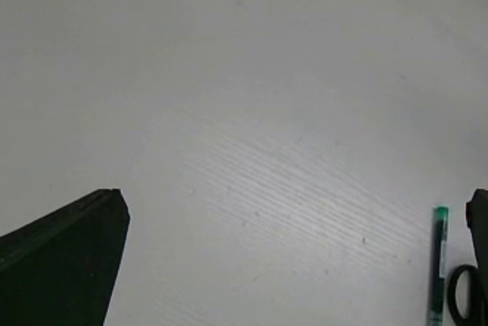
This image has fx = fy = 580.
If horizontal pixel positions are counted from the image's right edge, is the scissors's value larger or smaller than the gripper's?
smaller
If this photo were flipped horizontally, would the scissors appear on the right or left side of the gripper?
left
